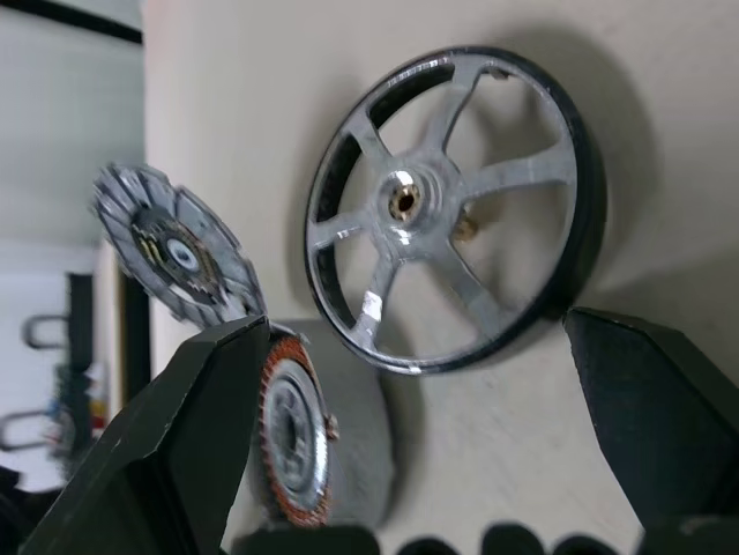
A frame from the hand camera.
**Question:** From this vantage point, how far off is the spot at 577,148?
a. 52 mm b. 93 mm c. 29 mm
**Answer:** b.

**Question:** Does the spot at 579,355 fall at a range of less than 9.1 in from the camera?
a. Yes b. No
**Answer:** a.

